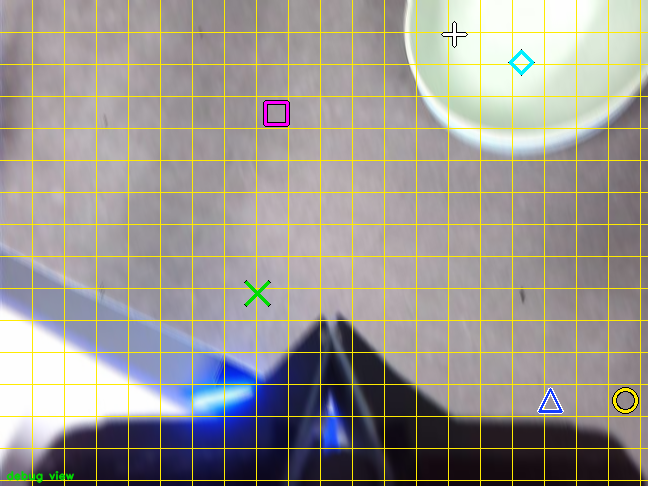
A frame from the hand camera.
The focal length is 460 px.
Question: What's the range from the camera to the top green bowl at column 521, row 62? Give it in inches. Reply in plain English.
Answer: The depth is 12.6 inches.

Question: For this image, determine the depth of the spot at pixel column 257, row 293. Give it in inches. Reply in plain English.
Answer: 14.6 inches from the camera.

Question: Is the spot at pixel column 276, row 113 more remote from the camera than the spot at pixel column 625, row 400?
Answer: Yes

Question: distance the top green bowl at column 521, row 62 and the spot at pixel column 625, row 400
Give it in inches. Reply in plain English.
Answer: Somewhere around 9.2 inches.

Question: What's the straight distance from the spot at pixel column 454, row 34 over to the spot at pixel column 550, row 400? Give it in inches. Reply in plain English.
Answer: Straight line: 10.3 inches.

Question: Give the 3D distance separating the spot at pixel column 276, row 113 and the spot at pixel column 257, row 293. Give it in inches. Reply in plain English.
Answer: That's roughly 5.9 inches.

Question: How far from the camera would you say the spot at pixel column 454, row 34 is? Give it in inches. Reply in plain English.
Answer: 13.1 inches or so.

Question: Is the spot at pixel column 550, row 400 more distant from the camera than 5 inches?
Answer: Yes

